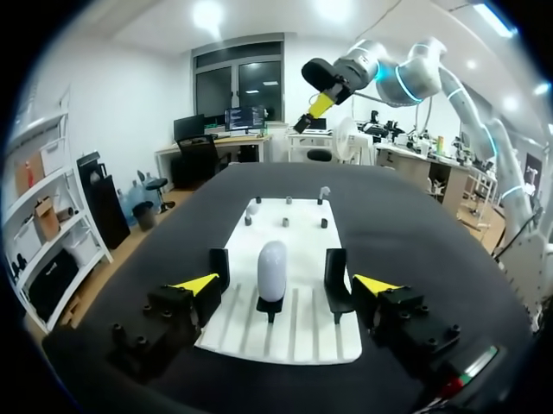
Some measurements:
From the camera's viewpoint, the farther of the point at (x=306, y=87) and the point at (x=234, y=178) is the point at (x=306, y=87).
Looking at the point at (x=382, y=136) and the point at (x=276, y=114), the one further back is the point at (x=276, y=114).
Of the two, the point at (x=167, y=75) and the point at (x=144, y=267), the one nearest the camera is the point at (x=144, y=267).
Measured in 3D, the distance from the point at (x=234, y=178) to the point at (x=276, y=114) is 2.63 meters.
